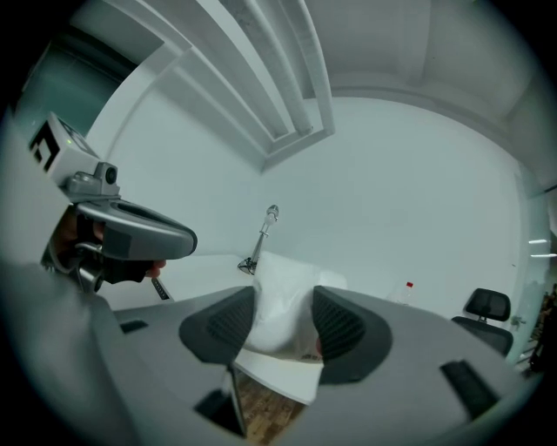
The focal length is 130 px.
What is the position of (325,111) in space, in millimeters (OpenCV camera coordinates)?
(285, -720, 687)

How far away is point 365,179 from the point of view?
70.8 centimetres

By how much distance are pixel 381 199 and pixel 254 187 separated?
0.894 m

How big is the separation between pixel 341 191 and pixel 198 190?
2.772ft

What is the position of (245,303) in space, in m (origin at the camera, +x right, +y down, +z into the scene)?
(-0.028, 0.065, 0.093)

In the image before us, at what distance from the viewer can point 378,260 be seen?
24.07 inches

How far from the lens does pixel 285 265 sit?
12.1 centimetres

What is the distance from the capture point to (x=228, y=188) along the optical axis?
2.709 feet

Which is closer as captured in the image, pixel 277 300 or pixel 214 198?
pixel 277 300

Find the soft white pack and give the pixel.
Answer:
(278, 336)

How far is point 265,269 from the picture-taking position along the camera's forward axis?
11.8cm

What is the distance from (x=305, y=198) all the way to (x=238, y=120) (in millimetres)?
712

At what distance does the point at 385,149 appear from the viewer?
0.673 m

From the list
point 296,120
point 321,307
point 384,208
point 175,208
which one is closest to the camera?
point 321,307

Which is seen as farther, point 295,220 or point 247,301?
point 295,220

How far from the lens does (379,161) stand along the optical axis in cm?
68.3

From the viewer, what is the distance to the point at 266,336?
0.095 meters

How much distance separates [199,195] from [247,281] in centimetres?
54.2
